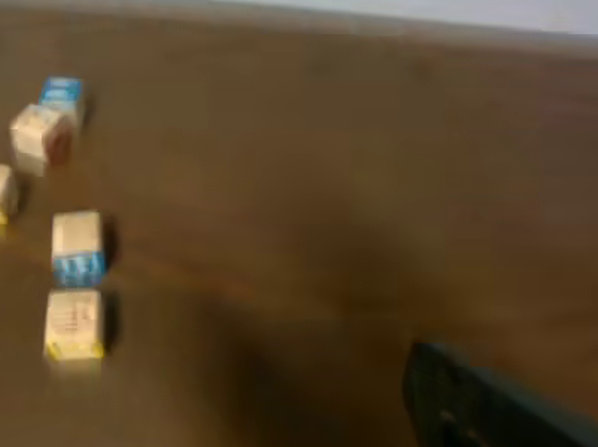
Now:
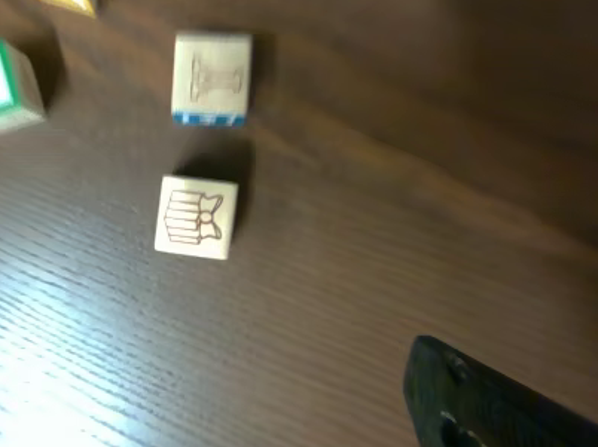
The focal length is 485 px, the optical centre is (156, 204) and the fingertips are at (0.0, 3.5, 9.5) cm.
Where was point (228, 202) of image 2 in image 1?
[94, 300]
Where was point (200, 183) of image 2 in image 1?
[73, 290]
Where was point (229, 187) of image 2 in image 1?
[94, 292]
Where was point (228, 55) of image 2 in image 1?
[85, 220]
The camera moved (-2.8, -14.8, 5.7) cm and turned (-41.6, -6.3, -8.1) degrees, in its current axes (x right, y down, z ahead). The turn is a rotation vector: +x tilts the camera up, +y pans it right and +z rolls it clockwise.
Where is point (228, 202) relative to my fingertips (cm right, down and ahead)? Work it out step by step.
Match in image 1: (94, 300)
Lens distortion: small
Corrected for the turn = (94, 300) rotated by (41.6, 6.3, 8.1) degrees = (159, -86)
Disparity in y = -86 − 202 = -288 px
Pixels from centre = -86 − 204 = -290 px
Depth = (focal length × move down − pixels from centre × move ahead) / disparity = (485 × (-14.8) − (-290) × 5.7) / (-288) = (-7178 − (-1653)) / (-288) = -5525 / (-288) = 19.2 cm
Right of the camera = (x − centre x) × depth / focal length = (228 − 156) × 19.2 / 485 = 2.9 cm
Down from the camera = (y − centre y) × depth / focal length = (202 − 204) × 19.2 / 485 = -0.1 cm
Offset = (right, down, depth) − fingertips = (2.9, -0.1, 19.2) − (0.0, 3.5, 9.5) = (2.9, -3.6, 9.7) cm
If I closed now, would that point be between the fingertips? no
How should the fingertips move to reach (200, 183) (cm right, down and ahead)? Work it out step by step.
Match in image 1: (73, 290)
Lens distortion: small
Corrected for the turn = (73, 290) rotated by (41.6, 6.3, 8.1) degrees = (136, -103)
Disparity in y = -103 − 183 = -286 px
Pixels from centre = -103 − 204 = -307 px
Depth = (focal length × move down − pixels from centre × move ahead) / disparity = (485 × (-14.8) − (-307) × 5.7) / (-286) = (-7178 − (-1749.9)) / (-286) = -5428.1 / (-286) = 19.0 cm
Right of the camera = (x − centre x) × depth / focal length = (200 − 156) × 19.0 / 485 = 1.7 cm
Down from the camera = (y − centre y) × depth / focal length = (183 − 204) × 19.0 / 485 = -0.8 cm
Offset = (right, down, depth) − fingertips = (1.7, -0.8, 19.0) − (0.0, 3.5, 9.5) = (1.7, -4.3, 9.5) cm
If I closed now, would that point be between the fingertips? no
